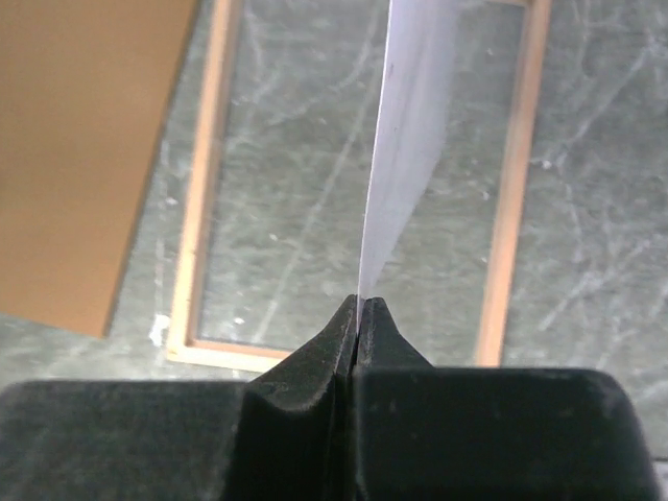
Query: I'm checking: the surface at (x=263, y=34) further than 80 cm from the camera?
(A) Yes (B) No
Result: B
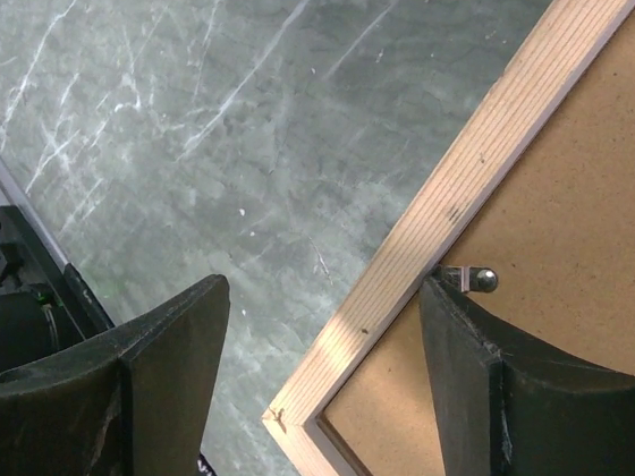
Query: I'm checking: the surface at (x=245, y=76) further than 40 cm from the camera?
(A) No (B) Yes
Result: A
